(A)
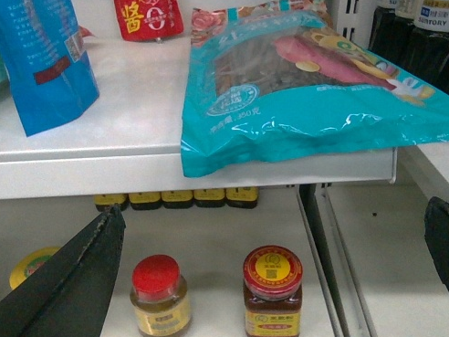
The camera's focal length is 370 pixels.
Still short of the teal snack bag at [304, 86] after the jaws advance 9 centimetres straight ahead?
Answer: yes
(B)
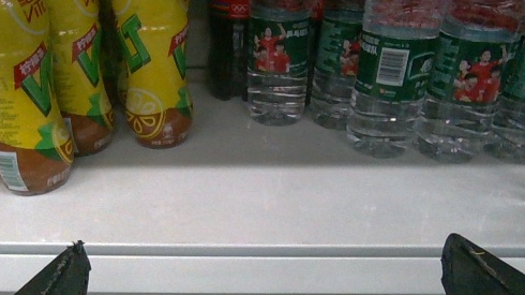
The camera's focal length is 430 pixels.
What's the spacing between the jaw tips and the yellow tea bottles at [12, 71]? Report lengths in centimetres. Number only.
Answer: 27.5
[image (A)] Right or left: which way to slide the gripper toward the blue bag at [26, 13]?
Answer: left
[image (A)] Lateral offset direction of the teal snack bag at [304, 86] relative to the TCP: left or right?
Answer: right
